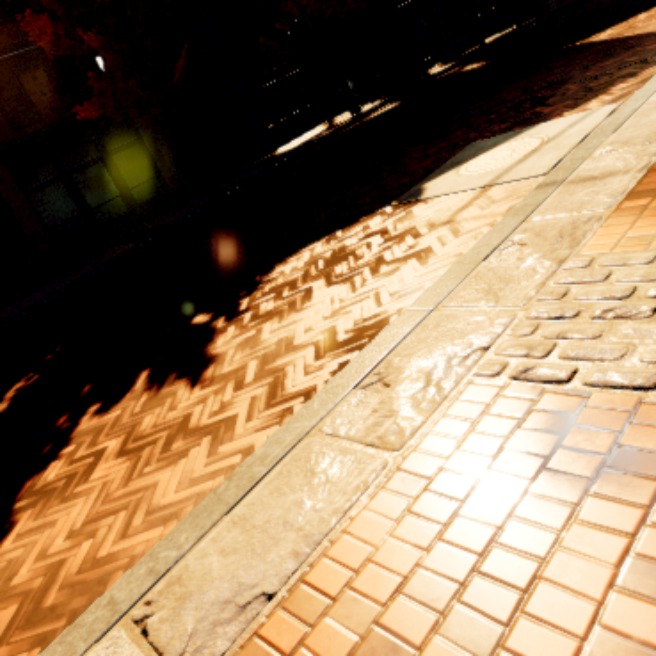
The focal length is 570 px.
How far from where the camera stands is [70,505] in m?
3.86

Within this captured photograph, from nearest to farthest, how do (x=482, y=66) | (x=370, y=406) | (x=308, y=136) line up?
1. (x=370, y=406)
2. (x=482, y=66)
3. (x=308, y=136)

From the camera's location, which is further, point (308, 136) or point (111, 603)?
point (308, 136)

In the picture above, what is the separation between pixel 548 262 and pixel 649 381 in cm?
144

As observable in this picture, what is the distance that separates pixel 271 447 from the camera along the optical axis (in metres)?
3.15

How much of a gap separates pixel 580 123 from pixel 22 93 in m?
16.0

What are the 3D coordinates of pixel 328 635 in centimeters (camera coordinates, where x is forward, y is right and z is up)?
(201, -1, -105)

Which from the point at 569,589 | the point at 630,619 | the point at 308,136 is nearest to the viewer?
the point at 630,619

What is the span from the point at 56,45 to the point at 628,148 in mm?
14062

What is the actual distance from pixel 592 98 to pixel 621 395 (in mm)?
6500

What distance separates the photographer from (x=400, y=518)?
2364 mm

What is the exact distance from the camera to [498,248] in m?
4.25

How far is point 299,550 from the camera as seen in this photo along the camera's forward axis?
239 cm

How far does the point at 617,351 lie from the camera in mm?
2676

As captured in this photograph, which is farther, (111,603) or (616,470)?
(111,603)

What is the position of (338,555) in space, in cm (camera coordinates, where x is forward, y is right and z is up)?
(231, 3, -90)

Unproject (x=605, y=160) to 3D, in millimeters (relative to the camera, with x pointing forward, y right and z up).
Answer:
(4904, 2292, 1408)

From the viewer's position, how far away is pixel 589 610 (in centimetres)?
175

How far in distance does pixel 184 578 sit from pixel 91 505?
1.54 m

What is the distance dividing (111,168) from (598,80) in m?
14.5

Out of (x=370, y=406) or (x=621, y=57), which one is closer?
(x=370, y=406)

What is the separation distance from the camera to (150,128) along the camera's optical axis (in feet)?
58.5

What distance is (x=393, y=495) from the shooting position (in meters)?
2.49
